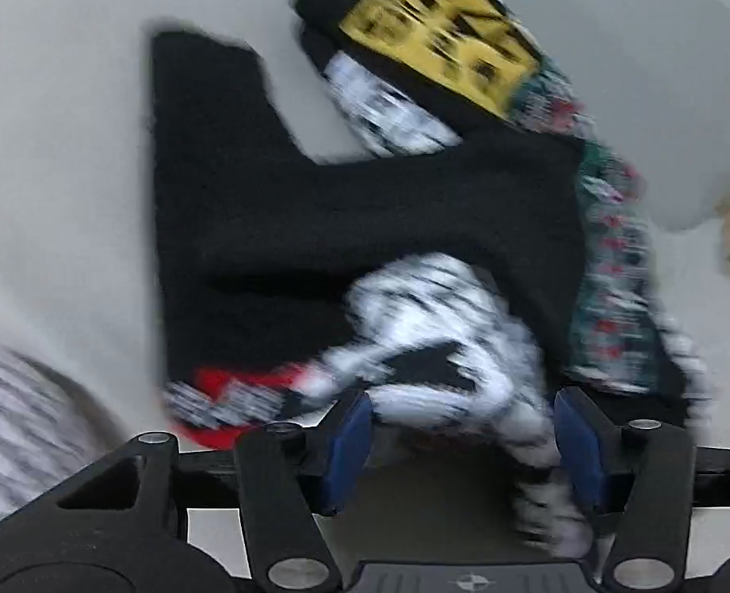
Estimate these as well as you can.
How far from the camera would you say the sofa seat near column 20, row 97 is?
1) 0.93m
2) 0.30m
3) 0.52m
2
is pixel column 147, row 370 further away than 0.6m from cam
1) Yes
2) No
2
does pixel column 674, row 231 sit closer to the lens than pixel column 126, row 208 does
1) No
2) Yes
1
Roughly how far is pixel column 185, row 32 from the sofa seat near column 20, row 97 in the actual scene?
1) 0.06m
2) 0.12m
2
